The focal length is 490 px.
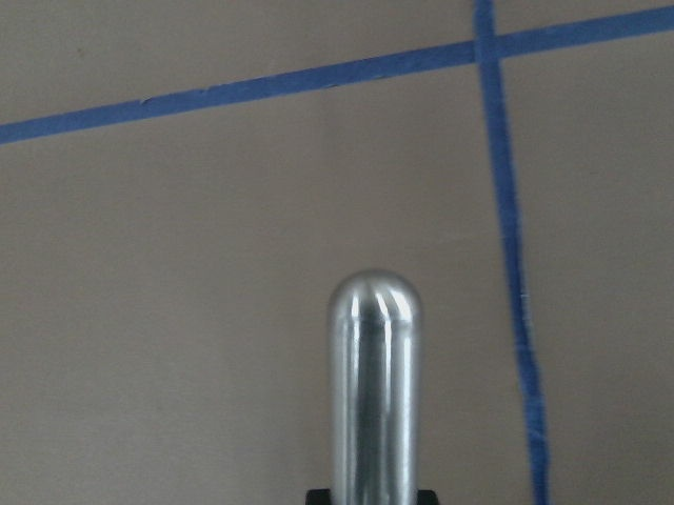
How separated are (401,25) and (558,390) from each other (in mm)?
184

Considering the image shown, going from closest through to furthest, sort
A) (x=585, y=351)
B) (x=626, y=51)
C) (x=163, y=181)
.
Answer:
(x=626, y=51)
(x=585, y=351)
(x=163, y=181)

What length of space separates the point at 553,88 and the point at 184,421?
9.76 inches

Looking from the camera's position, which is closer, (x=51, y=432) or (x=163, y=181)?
(x=163, y=181)

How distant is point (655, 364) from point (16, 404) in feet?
1.132

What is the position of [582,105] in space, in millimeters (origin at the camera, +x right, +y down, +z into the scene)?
(106, -65, 210)

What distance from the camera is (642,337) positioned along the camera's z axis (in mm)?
222

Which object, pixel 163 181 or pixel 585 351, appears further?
pixel 163 181

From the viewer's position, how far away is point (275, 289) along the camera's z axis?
9.78 inches

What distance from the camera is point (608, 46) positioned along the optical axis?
205 millimetres

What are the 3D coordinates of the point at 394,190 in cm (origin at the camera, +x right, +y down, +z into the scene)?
(2.7, -3.0, 23.0)

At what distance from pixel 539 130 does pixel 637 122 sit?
0.040 meters

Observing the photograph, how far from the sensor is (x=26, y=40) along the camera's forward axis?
0.251 metres

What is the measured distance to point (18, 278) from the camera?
275mm

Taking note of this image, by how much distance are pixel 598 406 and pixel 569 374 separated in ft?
0.069

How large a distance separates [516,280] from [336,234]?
0.285 ft

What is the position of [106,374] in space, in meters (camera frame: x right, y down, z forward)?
(-0.129, 0.066, 0.274)

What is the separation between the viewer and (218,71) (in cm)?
23.6

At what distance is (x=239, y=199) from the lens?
244mm

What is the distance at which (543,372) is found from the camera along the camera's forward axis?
0.760 ft

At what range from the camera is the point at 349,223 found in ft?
0.776

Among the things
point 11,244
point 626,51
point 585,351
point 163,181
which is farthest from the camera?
point 11,244

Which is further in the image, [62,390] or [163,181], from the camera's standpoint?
[62,390]
